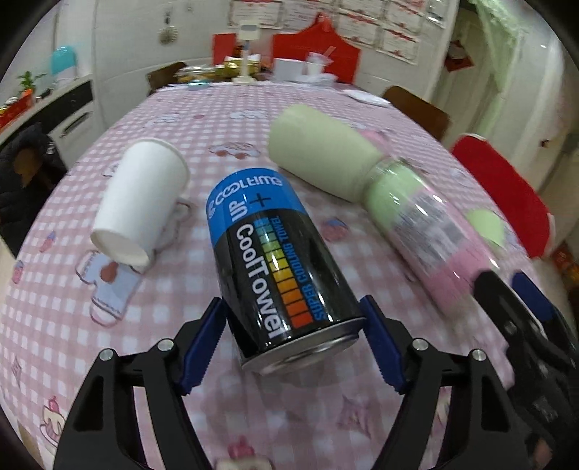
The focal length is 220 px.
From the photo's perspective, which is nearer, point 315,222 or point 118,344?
point 118,344

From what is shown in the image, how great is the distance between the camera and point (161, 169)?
0.145 metres

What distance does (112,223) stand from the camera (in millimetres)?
111

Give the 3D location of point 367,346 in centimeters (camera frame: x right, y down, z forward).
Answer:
(5.3, 7.3, 13.7)

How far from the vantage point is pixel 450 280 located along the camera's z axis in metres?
0.130

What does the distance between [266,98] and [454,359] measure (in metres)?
0.569

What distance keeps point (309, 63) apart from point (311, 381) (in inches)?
36.08

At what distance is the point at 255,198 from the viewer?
0.385 ft

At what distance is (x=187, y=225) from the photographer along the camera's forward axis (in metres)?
0.183

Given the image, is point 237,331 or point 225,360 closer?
point 237,331

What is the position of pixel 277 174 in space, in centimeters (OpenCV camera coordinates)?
(-0.9, -4.3, 13.9)

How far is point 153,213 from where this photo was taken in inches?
5.45

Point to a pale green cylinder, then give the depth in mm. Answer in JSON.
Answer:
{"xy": [318, 159], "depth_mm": 196}

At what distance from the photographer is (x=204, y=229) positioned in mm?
184

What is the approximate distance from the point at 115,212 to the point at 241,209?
0.300ft

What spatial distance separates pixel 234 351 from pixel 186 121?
386 mm

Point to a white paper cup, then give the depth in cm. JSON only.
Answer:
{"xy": [139, 199], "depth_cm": 12.8}

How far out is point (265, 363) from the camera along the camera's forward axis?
0.083m

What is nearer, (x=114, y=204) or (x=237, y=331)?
(x=237, y=331)

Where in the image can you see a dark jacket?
(22, 184)
